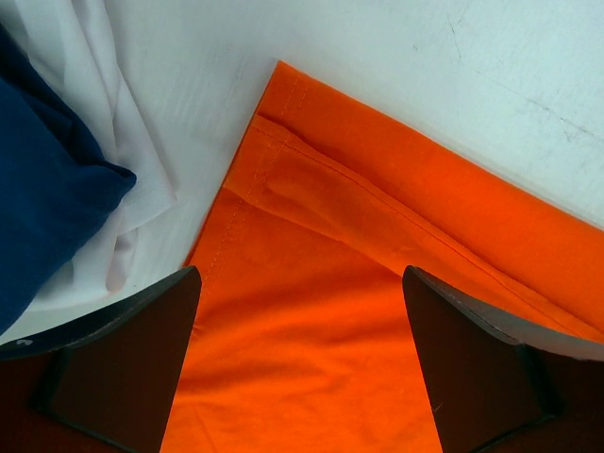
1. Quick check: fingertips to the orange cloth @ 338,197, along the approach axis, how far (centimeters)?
5.4 cm
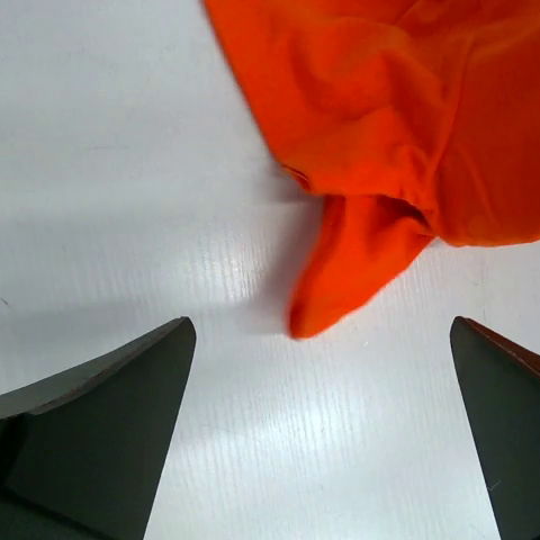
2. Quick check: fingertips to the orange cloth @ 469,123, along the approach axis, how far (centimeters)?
14.5 cm
